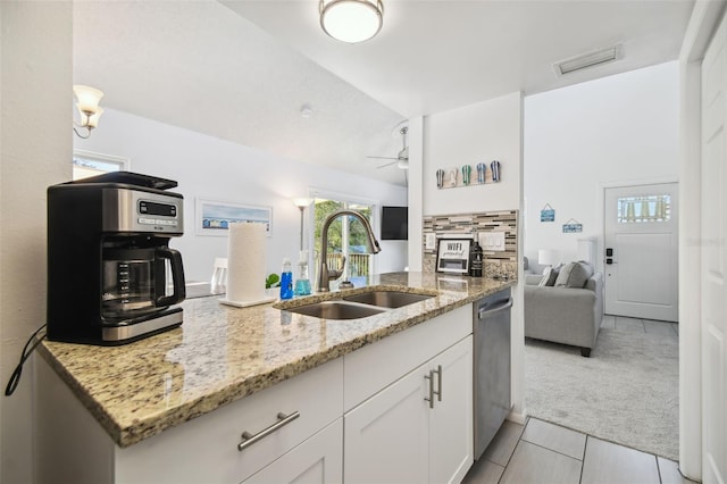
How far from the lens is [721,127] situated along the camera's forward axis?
4.05 ft

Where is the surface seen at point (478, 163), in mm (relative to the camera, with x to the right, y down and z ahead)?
(822, -563, 2320)

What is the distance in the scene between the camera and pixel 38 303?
87 cm

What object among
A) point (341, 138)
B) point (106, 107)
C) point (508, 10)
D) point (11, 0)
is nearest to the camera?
point (11, 0)

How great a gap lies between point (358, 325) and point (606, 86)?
6.15 metres

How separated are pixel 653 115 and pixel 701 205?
14.7 feet

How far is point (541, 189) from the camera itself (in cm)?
575

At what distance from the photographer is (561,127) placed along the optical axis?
552cm

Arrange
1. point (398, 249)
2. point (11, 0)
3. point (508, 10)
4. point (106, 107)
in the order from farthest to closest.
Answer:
point (398, 249) > point (106, 107) > point (508, 10) > point (11, 0)

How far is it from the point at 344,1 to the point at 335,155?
3.99 meters

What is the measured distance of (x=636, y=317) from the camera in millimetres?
4797

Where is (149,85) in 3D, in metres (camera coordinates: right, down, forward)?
(-2.06, -1.50, 3.13)

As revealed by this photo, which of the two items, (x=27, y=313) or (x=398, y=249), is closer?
(x=27, y=313)

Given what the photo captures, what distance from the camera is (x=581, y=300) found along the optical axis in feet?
10.5

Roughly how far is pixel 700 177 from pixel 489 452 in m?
1.75

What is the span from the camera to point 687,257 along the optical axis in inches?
62.6

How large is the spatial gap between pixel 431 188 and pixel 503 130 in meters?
0.64

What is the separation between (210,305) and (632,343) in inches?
174

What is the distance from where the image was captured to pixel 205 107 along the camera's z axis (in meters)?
3.58

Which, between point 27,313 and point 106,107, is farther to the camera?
point 106,107

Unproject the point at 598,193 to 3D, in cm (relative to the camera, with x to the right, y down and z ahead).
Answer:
(371, -76, 515)

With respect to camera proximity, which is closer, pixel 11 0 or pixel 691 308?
pixel 11 0

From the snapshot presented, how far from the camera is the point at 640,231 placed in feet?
15.8
